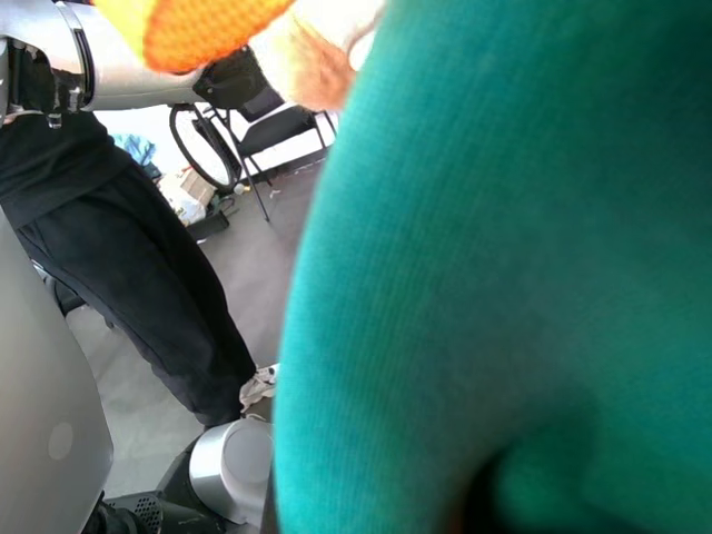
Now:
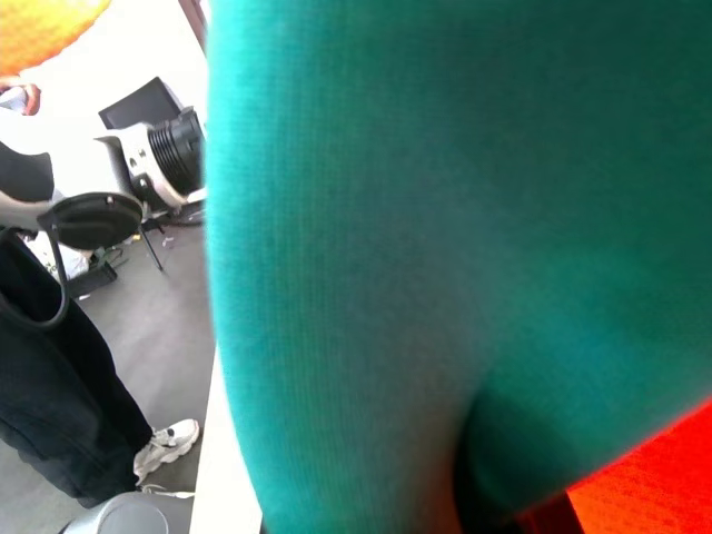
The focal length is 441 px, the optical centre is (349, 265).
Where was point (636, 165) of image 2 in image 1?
out of view
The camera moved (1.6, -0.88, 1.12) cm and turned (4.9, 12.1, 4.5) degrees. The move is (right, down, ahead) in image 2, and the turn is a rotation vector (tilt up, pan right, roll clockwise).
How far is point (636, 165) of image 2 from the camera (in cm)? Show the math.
In image 1: out of view, so can't triangulate
Depth by eye: about 4.9 cm
